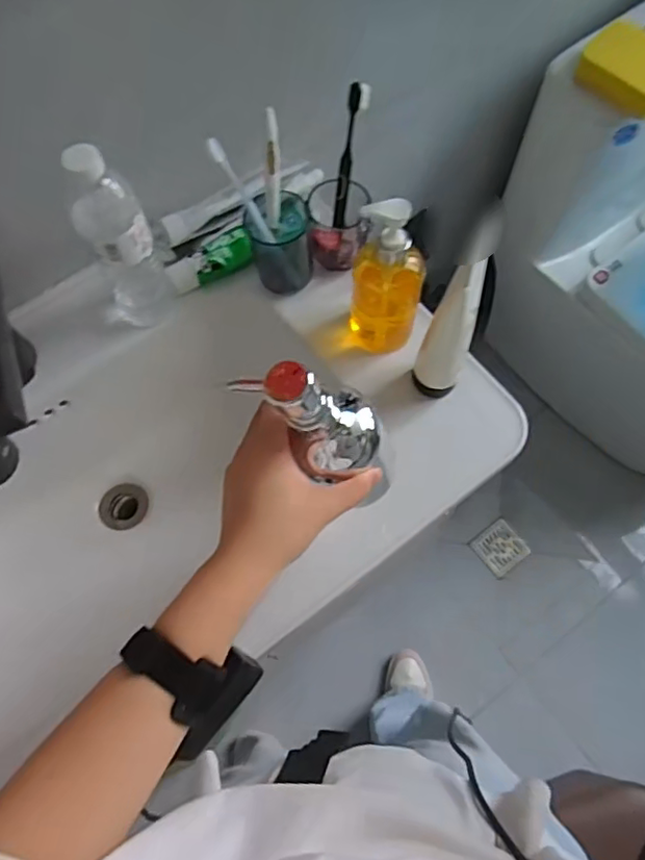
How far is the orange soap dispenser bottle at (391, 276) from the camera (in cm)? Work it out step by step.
Edge pixels: (394, 198), (382, 354)
Physical span ~ 15.5 cm
Apparent span = sqrt((394 - 382)**2 + (354 - 198)**2) = 156 px
Focal length ~ 630 px
Depth = focal length * physical span / apparent span = 630 * 15.5 / 156 = 62.6 cm
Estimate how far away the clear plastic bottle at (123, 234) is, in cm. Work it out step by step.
Edge pixels: (73, 145), (157, 321)
Physical span ~ 19.6 cm
Apparent span = sqrt((157 - 73)**2 + (321 - 145)**2) = 195 px
Depth = focal length * physical span / apparent span = 630 * 19.6 / 195 = 63.3 cm
